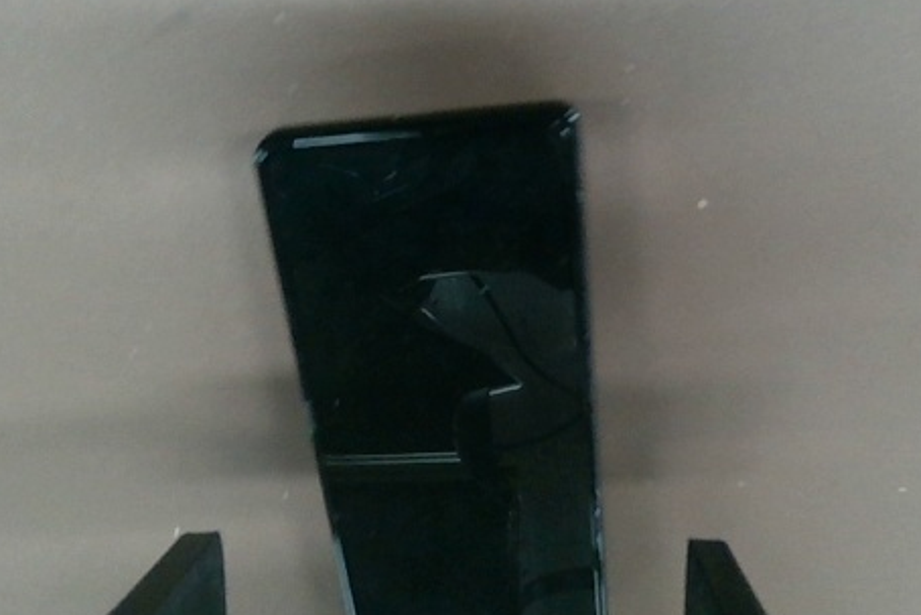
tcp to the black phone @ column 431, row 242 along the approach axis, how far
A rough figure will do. 21 mm forward.
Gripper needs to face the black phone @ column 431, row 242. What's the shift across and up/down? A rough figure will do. You'd go 8 mm to the left and 64 mm up.
